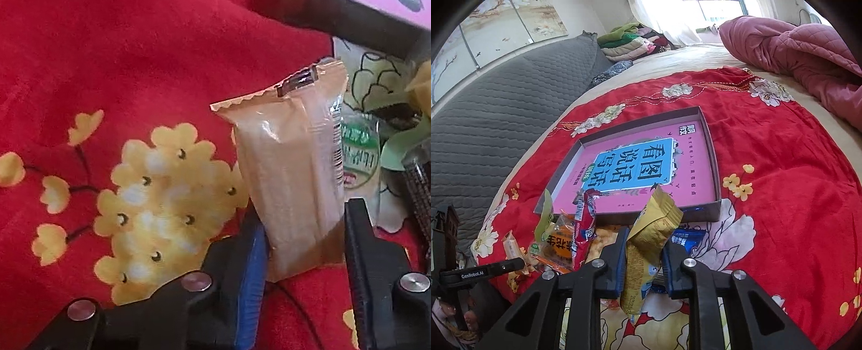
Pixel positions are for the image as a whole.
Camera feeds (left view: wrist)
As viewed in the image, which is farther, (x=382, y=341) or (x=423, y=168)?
(x=423, y=168)

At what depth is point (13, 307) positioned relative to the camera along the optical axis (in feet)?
0.43

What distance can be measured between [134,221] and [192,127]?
0.04m

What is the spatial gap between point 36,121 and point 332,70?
0.404 ft

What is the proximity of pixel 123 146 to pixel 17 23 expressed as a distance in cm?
8.6

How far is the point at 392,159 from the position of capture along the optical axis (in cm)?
15.1

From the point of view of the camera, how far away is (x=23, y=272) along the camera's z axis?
134mm

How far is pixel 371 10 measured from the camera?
0.15 metres

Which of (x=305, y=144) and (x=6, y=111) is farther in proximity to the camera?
(x=6, y=111)

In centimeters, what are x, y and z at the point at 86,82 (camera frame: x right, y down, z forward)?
(-5.5, -3.5, 15.1)

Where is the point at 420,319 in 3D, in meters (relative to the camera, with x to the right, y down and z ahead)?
(0.038, 0.031, 0.065)

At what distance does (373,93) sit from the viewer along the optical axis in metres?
0.17

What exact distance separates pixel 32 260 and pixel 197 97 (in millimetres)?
94

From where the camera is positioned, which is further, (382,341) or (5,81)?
(5,81)

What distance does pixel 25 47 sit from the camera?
0.16 meters

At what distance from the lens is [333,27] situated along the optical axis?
16.2cm

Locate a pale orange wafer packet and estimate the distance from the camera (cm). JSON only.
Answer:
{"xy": [294, 163], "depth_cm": 9.9}

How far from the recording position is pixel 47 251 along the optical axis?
13.7 centimetres
